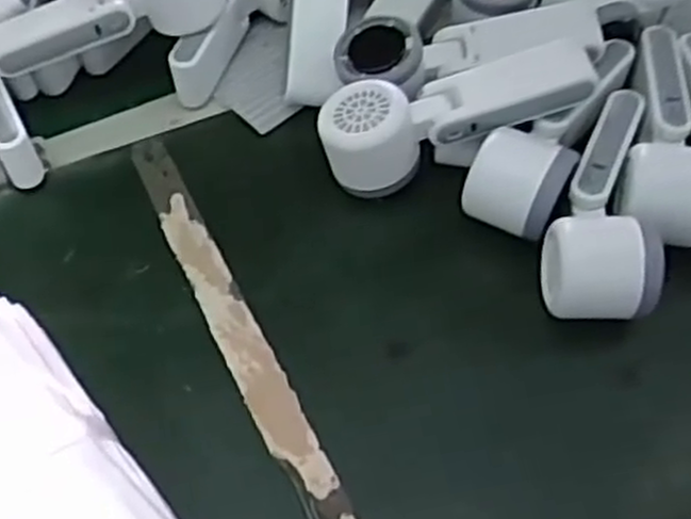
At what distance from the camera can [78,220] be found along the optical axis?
543mm

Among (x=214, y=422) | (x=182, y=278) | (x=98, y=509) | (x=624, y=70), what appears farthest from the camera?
(x=624, y=70)

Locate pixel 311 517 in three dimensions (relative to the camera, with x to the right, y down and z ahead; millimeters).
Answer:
(-18, 136, 431)

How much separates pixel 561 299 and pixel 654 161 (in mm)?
97

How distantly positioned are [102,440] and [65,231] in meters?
0.17

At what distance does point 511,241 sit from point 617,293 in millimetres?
76

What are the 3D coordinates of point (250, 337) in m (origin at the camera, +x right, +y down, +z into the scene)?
(-0.057, 0.047, 0.495)

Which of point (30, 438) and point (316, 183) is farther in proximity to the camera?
point (316, 183)

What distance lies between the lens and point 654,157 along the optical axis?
0.50m

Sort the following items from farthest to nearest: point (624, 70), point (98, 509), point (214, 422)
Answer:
point (624, 70)
point (214, 422)
point (98, 509)

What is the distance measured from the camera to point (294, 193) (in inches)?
21.96

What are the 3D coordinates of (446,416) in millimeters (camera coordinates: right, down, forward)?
(56, 88, 469)

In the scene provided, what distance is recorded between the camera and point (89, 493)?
0.40 metres

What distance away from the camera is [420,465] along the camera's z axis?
45.2cm

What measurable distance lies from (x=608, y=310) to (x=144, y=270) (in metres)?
0.28

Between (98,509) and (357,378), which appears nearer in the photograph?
(98,509)

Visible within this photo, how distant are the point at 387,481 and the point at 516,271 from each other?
15.5cm

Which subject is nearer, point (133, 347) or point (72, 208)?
point (133, 347)

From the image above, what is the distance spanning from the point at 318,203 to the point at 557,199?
15.1 cm

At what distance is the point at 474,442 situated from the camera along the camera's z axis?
463mm

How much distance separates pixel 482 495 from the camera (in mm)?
451

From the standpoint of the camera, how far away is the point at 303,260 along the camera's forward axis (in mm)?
529

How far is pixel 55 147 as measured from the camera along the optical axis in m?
0.58
